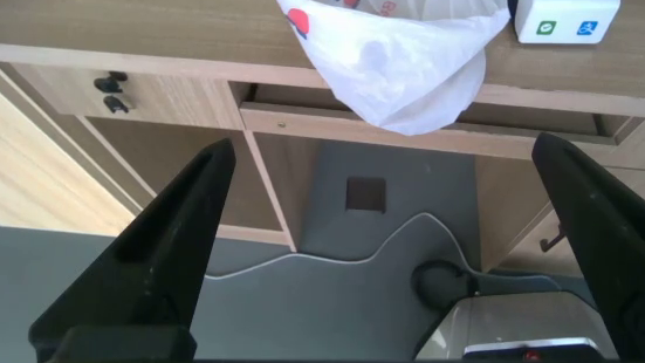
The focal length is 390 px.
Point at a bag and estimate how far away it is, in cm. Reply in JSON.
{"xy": [381, 42], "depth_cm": 33.8}
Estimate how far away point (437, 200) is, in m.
1.115
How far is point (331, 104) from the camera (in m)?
0.526
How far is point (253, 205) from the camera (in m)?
0.988
